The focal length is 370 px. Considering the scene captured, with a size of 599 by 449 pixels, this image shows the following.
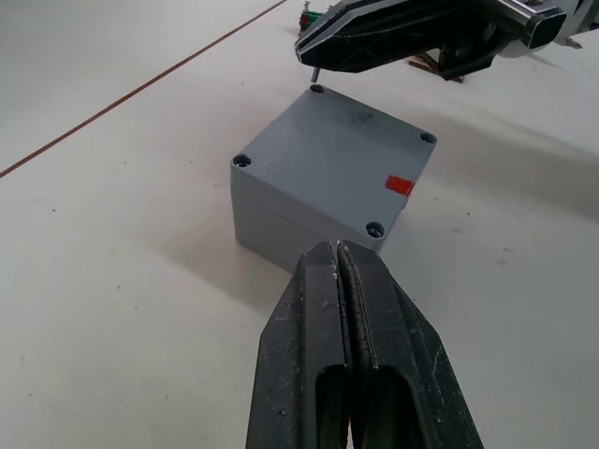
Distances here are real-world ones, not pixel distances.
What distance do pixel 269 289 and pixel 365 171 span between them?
0.237 feet

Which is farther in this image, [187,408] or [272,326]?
[187,408]

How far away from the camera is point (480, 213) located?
0.743 ft

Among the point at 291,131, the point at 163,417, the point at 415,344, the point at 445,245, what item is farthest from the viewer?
the point at 445,245

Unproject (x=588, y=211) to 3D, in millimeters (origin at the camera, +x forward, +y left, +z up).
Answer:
(240, -191, 7)

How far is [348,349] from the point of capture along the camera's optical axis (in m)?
0.06

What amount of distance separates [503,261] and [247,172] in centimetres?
15.2

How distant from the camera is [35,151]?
0.21 m

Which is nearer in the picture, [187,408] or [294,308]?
[294,308]

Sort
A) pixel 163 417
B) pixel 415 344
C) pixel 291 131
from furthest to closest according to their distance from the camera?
pixel 291 131
pixel 163 417
pixel 415 344

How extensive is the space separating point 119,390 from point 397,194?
0.14 metres

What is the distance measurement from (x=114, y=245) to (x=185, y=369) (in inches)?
2.89

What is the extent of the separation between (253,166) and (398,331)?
0.343ft

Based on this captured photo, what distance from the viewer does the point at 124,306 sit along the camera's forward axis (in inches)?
6.52

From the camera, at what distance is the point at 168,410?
0.14 m

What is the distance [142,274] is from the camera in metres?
0.17

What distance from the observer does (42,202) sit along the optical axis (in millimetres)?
193

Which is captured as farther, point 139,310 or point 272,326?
point 139,310

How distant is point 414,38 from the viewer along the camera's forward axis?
0.17 m

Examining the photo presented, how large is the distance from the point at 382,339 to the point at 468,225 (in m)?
0.18

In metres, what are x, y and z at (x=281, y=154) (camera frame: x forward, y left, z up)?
(0.159, 0.008, 0.029)

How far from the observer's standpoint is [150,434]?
13.7cm

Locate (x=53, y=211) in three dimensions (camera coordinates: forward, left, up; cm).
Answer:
(19.0, 12.7, 0.5)
